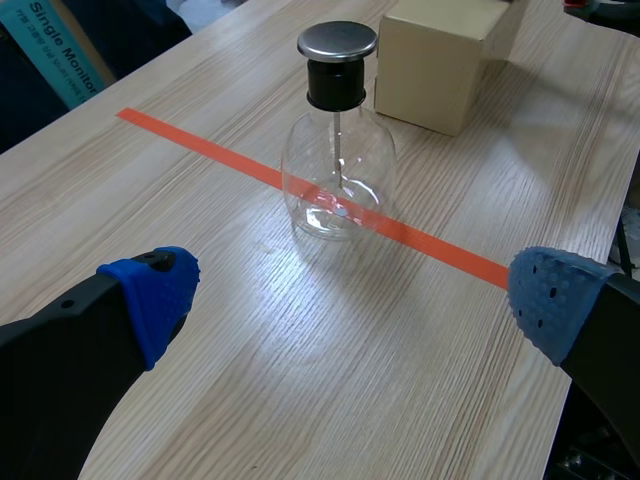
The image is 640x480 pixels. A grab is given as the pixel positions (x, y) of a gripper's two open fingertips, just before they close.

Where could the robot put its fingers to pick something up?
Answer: [[285, 96], [393, 89]]

